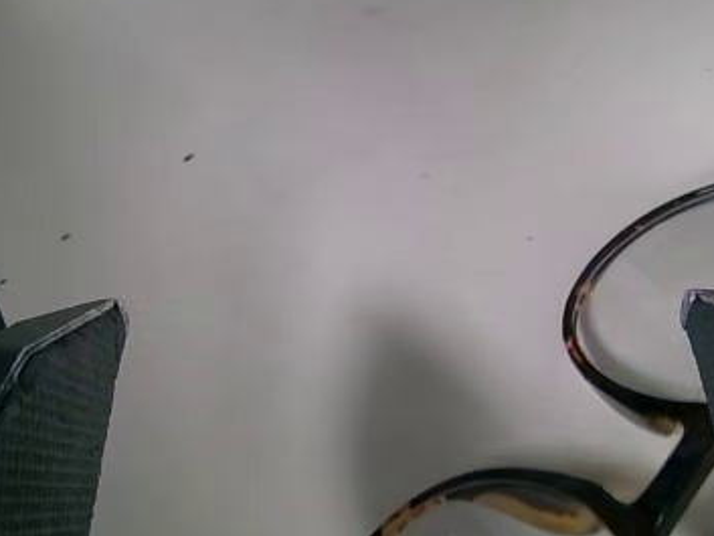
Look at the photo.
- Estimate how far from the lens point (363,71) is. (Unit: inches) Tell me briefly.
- Measured from the camera, point (363,71) is 7.4 inches away.
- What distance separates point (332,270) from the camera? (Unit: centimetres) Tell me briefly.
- In this image, the depth of point (332,270) is roughly 15.8 centimetres.
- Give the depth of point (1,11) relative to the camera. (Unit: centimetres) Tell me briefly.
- Point (1,11) has a depth from the camera of 27.4 centimetres.
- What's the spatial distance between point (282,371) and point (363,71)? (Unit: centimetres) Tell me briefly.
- From point (282,371) to point (363,71) it is 7.8 centimetres.
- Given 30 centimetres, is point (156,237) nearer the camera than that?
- yep
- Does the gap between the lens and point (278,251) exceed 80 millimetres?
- yep
